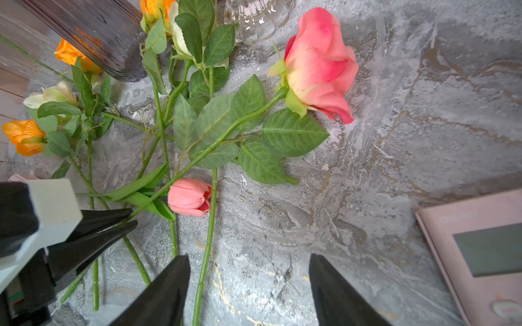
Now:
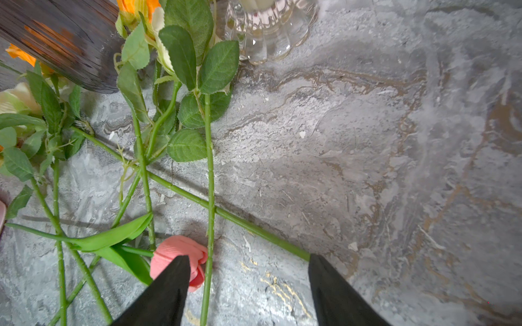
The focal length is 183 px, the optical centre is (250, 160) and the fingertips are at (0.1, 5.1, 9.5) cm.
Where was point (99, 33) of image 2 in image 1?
[127, 32]
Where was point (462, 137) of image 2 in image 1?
[403, 75]
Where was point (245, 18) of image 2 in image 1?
[238, 9]
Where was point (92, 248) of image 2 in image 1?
[121, 197]
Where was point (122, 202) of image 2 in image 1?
[144, 160]
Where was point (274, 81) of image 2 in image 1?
[263, 55]
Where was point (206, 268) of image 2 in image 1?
[211, 201]
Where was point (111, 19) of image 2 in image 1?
[137, 19]
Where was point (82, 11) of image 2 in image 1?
[116, 14]
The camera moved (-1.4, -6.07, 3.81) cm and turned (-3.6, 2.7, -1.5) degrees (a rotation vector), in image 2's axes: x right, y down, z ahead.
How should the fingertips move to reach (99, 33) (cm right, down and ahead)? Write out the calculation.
Match in image 1: (127, 32)
Lens distortion: small, but non-square pixels can throw off triangulation
Depth ≈ 19.0 cm
Right of the camera ≈ -15.8 cm
Down from the camera ≈ -12.4 cm
From the fingertips = (right, down, depth) - fingertips = (-15.8, -12.4, 19.0) - (0.1, 5.1, 9.5) = (-15.9, -17.5, 9.5) cm
Is that point where the fingertips would close? no
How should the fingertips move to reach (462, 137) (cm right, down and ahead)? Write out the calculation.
Match in image 1: (403, 75)
Lens distortion: small, but non-square pixels can throw off triangulation
Depth ≈ 12.0 cm
Right of the camera = (x - centre x) × depth / focal length = (462 - 250) × 12.0 / 183 = 13.9 cm
Down from the camera = (y - centre y) × depth / focal length = (137 - 160) × 12.0 / 183 = -1.5 cm
From the fingertips = (right, down, depth) - fingertips = (13.9, -1.5, 12.0) - (0.1, 5.1, 9.5) = (13.8, -6.6, 2.5) cm
Is that point where the fingertips would close? no
